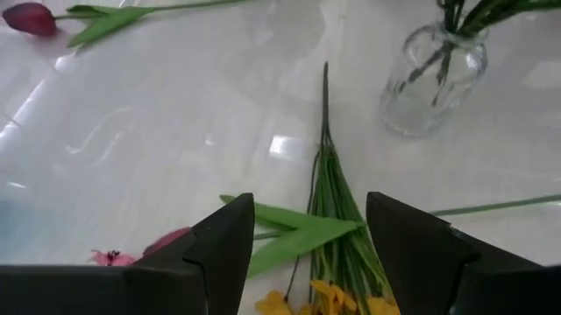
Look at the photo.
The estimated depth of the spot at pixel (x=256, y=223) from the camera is 21.9 cm.
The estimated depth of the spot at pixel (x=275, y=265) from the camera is 21.4 cm.
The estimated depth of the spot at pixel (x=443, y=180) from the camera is 24.5 cm.
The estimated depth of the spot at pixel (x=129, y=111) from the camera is 28.9 cm.
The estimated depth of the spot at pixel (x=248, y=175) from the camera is 25.3 cm.
